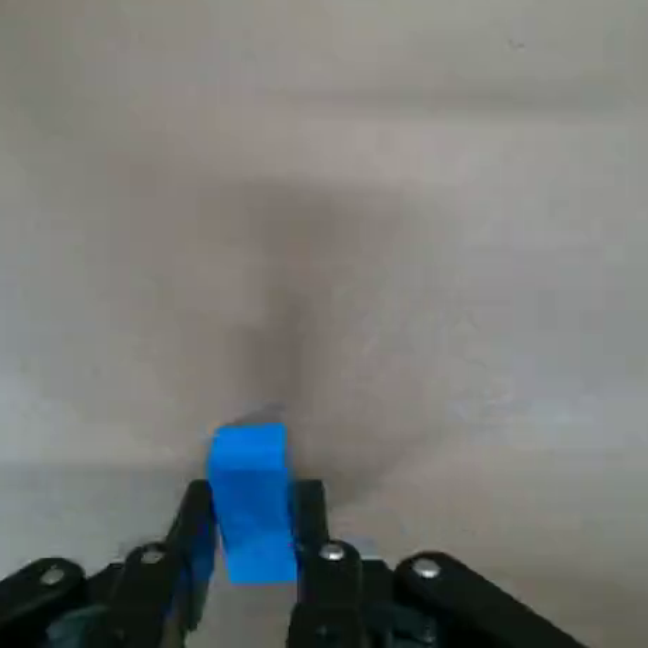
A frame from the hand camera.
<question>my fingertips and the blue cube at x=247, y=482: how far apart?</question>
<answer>The blue cube at x=247, y=482 is 25 millimetres away.</answer>
